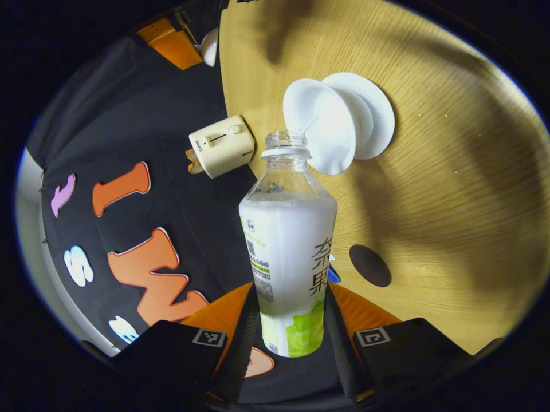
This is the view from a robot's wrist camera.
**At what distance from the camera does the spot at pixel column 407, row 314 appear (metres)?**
0.170

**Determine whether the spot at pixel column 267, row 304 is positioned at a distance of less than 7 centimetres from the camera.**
No.

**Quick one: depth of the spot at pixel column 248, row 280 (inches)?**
21.1

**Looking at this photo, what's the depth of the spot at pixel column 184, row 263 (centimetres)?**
50.3

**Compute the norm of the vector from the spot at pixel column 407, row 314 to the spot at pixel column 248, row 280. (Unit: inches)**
18.4

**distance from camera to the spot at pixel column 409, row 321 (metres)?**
0.055

